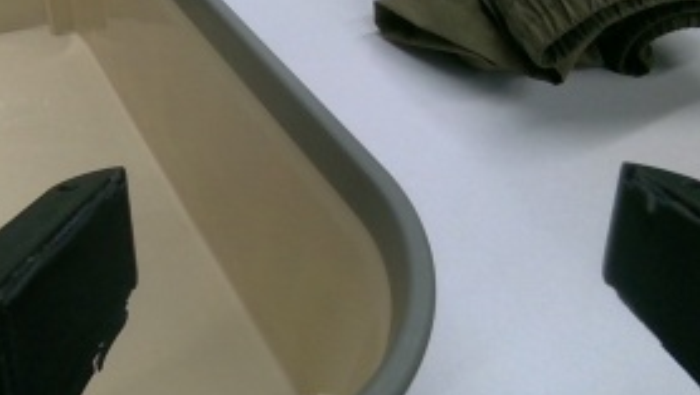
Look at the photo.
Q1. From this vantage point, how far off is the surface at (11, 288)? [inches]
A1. 2.3 inches

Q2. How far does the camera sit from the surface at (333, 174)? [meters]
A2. 0.110 meters

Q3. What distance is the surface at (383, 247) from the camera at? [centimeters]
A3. 10.2 centimeters

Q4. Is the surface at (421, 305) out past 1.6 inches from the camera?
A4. yes

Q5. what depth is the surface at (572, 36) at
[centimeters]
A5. 24.5 centimeters

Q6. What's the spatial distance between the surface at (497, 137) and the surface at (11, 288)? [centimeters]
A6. 23.8 centimeters

